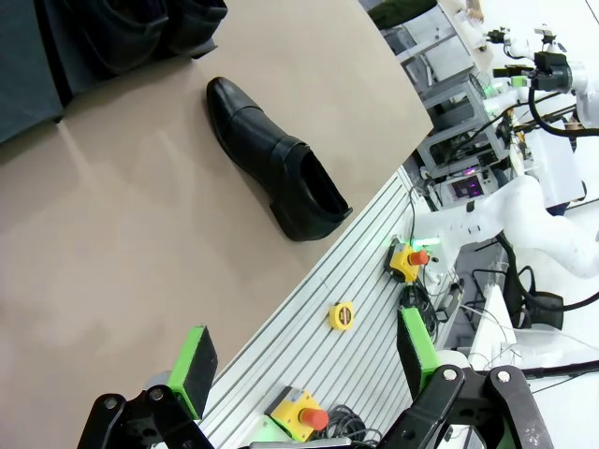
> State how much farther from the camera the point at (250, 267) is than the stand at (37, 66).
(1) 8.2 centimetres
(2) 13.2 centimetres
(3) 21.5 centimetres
(3)
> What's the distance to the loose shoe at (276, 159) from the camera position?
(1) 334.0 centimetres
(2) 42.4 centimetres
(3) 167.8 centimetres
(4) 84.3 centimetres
(2)
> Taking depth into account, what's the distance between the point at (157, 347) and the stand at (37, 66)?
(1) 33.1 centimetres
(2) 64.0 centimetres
(1)
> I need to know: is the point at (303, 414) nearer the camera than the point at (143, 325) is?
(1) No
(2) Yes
(1)
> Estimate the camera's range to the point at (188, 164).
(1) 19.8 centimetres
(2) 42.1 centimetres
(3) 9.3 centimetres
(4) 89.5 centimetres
(2)
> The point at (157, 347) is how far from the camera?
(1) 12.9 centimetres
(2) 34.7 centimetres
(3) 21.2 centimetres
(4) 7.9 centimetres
(2)
